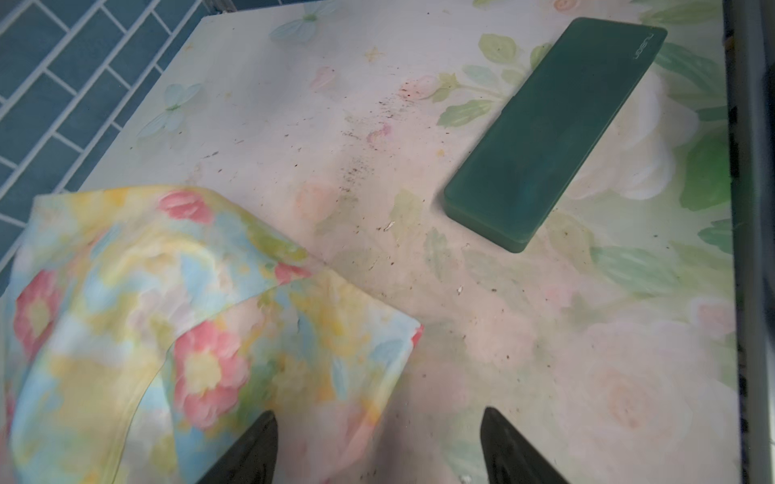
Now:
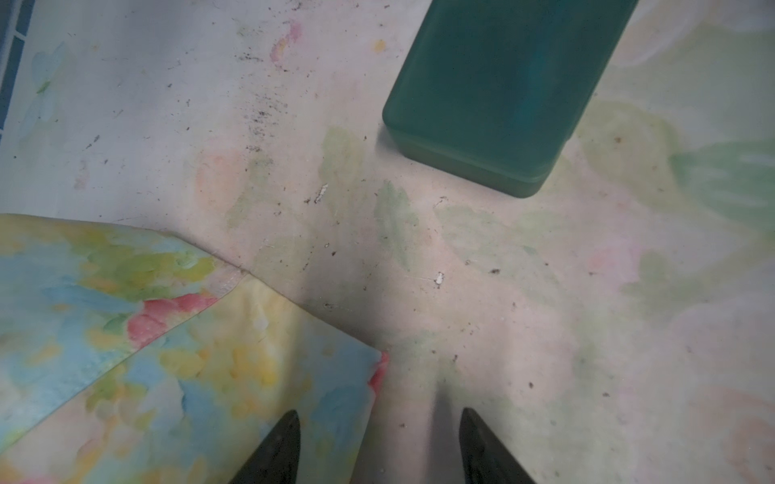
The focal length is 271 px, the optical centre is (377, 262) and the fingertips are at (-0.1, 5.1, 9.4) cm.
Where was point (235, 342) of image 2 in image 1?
[322, 302]
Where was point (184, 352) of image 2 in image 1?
[299, 295]
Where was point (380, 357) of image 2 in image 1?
[419, 326]
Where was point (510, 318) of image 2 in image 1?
[500, 317]
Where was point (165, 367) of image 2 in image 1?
[291, 299]
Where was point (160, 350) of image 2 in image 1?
[289, 289]
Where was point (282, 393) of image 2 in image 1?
[346, 342]
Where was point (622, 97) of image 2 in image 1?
[569, 213]
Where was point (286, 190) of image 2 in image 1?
[364, 219]
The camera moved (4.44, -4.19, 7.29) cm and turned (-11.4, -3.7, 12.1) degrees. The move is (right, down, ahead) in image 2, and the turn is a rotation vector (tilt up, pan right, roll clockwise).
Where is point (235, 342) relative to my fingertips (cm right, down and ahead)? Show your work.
In image 1: (322, 302)
Lens distortion: small
Corrected for the turn = (322, 302) rotated by (11.4, 3.7, -12.1) degrees = (344, 257)
Parallax in x = 344 - 235 = 109 px
Pixels from centre = 344 - 377 = -33 px
Depth = (focal length × move right - pixels from centre × move ahead) / parallax = (271 × 4.44 - (-33) × 7.29) / 109 = (1203.24 - (-240.57)) / 109 = 1443.81 / 109 = 13.2 cm
Right of the camera ≈ -6.9 cm
Down from the camera ≈ 3.6 cm
From the fingertips = (right, down, depth) - fingertips = (-6.9, 3.6, 13.2) - (-0.1, 5.1, 9.4) = (-6.8, -1.5, 3.8) cm
Between the fingers? no
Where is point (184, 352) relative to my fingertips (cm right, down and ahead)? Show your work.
In image 1: (299, 295)
Lens distortion: small
Corrected for the turn = (299, 295) rotated by (11.4, 3.7, -12.1) degrees = (321, 255)
Parallax in x = 321 - 184 = 137 px
Pixels from centre = 321 - 377 = -56 px
Depth = (focal length × move right - pixels from centre × move ahead) / parallax = (271 × 4.44 - (-56) × 7.29) / 137 = (1203.24 - (-408.24)) / 137 = 1611.48 / 137 = 11.8 cm
Right of the camera ≈ -8.4 cm
Down from the camera ≈ 3.6 cm
From the fingertips = (right, down, depth) - fingertips = (-8.4, 3.6, 11.8) - (-0.1, 5.1, 9.4) = (-8.3, -1.5, 2.4) cm
Between the fingers? no
